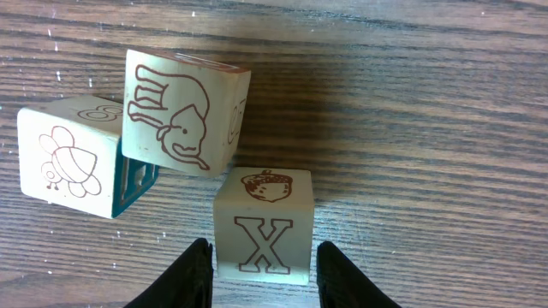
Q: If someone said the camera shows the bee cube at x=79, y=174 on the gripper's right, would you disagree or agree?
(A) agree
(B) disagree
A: B
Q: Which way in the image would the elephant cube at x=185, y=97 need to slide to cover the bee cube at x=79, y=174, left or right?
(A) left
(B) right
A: A
